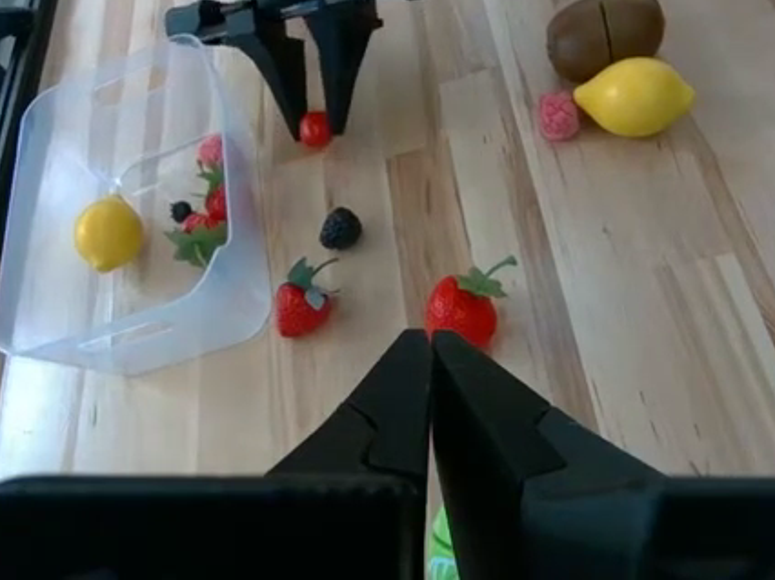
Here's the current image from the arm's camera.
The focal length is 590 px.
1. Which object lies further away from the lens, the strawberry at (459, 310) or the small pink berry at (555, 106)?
the small pink berry
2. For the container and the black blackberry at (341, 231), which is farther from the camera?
the container
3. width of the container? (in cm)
16.3 centimetres
